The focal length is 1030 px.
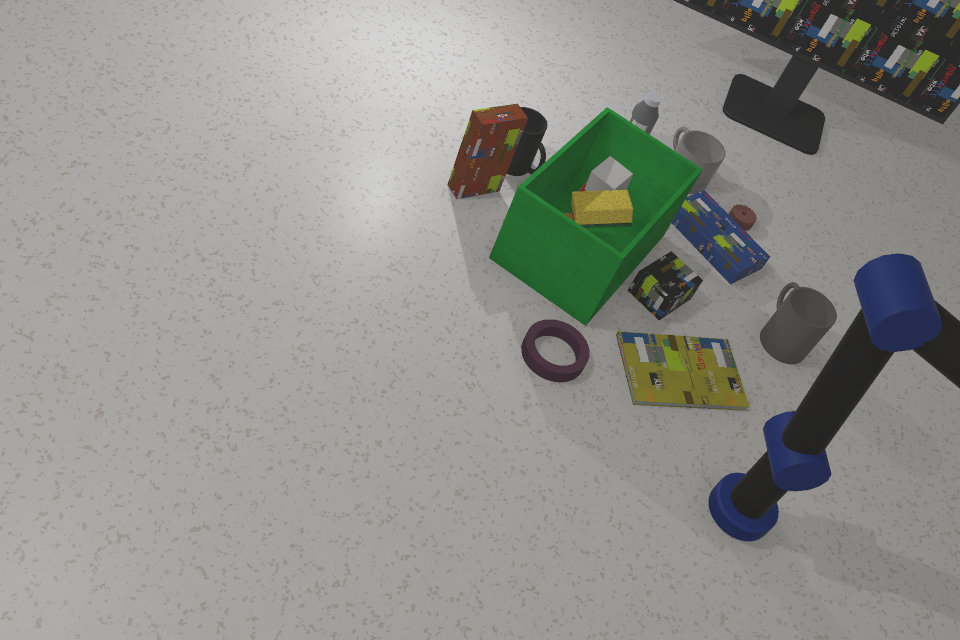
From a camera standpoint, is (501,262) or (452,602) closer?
(452,602)

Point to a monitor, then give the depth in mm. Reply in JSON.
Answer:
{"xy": [848, 47], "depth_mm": 2074}

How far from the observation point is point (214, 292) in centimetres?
154.9

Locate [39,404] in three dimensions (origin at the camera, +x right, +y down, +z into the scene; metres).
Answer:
(-0.579, 0.111, 1.361)

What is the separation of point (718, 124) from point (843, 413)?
101.1 cm

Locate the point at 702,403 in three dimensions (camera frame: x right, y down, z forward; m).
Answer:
(0.356, 0.134, 1.656)

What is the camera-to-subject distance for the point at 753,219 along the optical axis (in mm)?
1963

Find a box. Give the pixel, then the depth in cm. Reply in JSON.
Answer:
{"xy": [487, 150], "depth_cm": 174.1}

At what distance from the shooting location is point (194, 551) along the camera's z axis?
4.244ft

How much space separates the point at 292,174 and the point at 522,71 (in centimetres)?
59.3

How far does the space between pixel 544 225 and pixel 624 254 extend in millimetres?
137

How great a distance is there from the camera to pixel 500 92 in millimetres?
2032

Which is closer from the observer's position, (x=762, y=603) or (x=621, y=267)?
(x=762, y=603)

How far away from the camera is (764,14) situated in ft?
6.849

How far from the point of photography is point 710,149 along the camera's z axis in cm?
200.3

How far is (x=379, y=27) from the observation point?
81.03 inches

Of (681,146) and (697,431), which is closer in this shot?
(697,431)

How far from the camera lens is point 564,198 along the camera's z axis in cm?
188.5

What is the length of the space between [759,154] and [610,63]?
367mm
